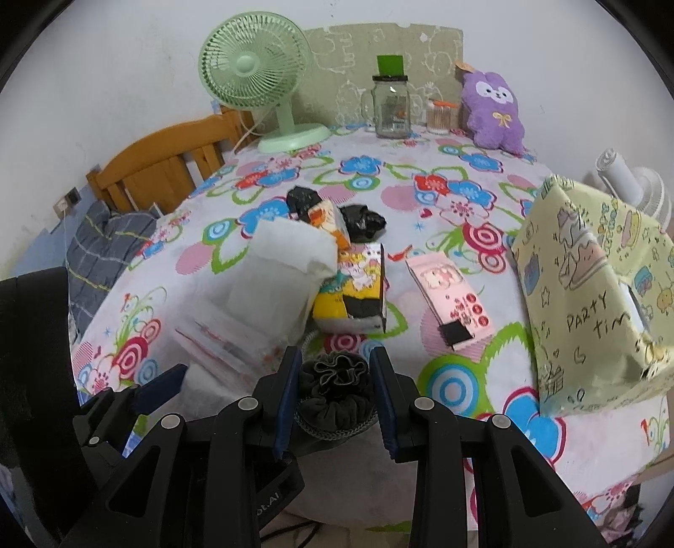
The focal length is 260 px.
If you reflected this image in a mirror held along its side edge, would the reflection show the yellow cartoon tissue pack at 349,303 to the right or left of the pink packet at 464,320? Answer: right
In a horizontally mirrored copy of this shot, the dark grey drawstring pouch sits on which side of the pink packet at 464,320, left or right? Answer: right
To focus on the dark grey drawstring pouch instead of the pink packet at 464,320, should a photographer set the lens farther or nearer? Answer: nearer
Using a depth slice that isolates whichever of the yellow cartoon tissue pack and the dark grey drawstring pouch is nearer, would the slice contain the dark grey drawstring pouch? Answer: yes
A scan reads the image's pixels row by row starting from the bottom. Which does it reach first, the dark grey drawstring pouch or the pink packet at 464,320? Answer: the dark grey drawstring pouch
